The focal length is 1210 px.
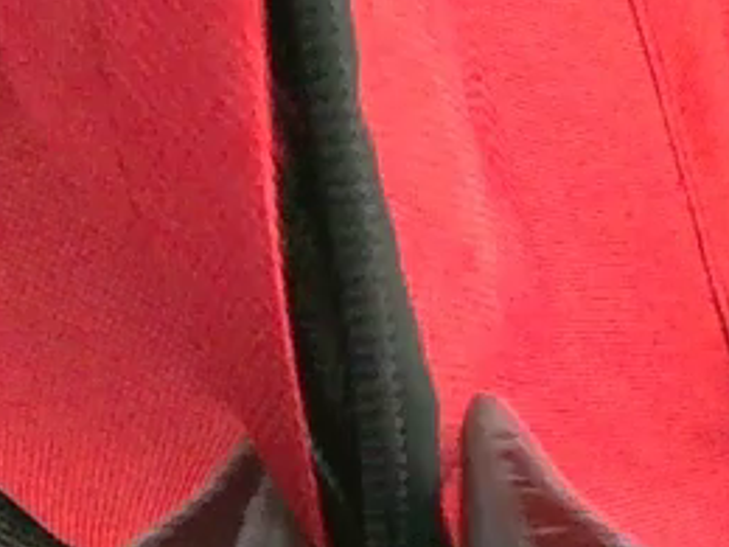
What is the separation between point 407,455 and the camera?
0.110m

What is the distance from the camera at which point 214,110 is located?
10.7 cm

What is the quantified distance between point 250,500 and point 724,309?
0.684 feet

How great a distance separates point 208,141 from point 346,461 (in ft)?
0.102

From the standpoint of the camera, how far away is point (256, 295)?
4.25 inches

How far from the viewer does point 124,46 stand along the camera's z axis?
0.373ft

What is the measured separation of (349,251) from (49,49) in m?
0.039

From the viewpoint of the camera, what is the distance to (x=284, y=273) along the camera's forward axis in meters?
0.109

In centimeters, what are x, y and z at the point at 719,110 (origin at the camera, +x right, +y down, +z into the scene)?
(8.0, -3.7, 27.0)

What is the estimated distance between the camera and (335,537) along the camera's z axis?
0.357ft

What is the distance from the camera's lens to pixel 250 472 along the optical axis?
113 millimetres

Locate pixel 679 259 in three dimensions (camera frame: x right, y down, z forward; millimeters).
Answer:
(73, -3, 279)

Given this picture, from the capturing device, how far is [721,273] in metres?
0.287

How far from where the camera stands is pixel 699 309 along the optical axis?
28.6 cm

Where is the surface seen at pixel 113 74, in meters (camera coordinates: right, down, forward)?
(-0.024, -0.019, 0.116)
